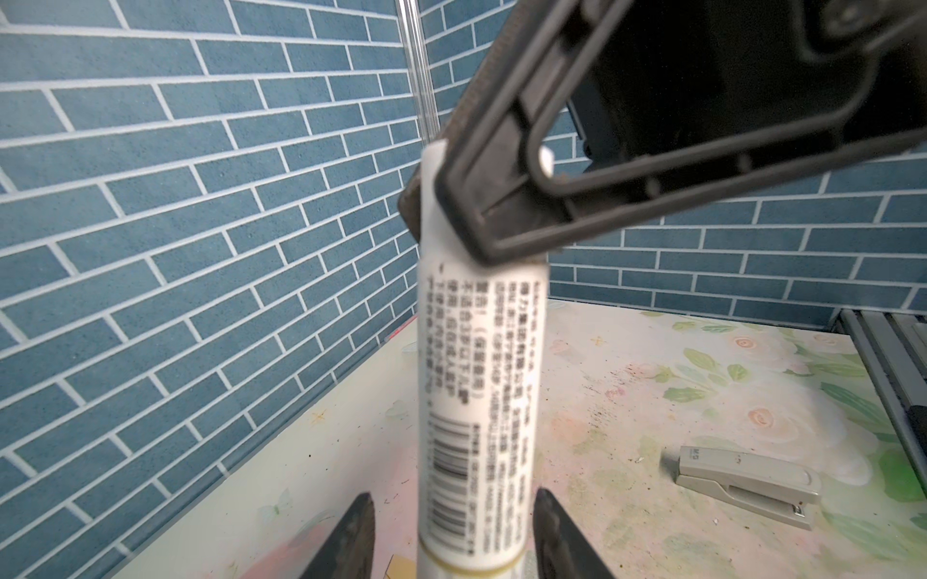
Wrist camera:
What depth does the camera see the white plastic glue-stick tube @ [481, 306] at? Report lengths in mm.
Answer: 62 mm.
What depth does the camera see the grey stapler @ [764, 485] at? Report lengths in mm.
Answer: 297 mm.
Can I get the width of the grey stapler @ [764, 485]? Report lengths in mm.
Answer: roughly 50 mm
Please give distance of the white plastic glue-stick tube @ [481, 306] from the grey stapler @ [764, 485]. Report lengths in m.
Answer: approx 0.395 m
